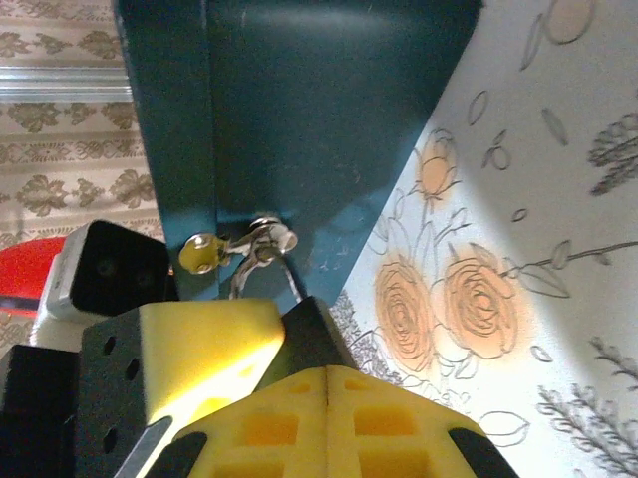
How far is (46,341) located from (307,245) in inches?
4.47

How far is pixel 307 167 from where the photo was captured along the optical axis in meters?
0.11

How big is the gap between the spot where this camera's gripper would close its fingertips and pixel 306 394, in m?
0.02

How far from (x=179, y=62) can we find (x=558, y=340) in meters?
0.09

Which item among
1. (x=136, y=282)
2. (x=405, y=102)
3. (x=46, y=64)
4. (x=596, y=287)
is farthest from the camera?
(x=46, y=64)

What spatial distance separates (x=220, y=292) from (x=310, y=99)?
0.08 metres

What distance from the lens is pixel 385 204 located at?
141 mm

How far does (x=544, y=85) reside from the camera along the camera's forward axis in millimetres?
74

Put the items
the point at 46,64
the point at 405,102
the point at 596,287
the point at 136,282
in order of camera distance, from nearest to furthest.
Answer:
the point at 596,287, the point at 405,102, the point at 136,282, the point at 46,64

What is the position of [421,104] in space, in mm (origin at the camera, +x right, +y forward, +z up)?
(27, 104, 36)

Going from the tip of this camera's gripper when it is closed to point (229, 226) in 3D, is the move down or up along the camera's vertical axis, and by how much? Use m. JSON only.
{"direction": "up", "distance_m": 0.039}

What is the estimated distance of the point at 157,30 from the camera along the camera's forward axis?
67mm

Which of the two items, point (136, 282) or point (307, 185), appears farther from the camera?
point (136, 282)

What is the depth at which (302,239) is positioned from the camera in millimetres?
143

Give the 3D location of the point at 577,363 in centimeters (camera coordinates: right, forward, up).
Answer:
(4.9, 7.4, -2.4)

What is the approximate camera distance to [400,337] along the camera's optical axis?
0.14 meters

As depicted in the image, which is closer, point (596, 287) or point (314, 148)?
point (596, 287)

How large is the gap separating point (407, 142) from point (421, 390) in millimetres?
83

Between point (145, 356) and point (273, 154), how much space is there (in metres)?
0.06

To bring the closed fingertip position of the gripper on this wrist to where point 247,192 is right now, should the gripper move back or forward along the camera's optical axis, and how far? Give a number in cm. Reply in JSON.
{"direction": "forward", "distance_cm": 1.8}

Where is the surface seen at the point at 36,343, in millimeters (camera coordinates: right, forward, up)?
(-116, 157, -43)

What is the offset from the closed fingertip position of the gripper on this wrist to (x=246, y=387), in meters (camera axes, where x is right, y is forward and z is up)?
(-0.022, 0.014, -0.006)

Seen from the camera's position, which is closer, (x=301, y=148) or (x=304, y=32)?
(x=304, y=32)

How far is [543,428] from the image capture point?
84 mm

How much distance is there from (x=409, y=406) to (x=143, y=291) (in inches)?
5.72

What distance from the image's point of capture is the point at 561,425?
0.08 metres

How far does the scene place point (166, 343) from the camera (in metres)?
0.10
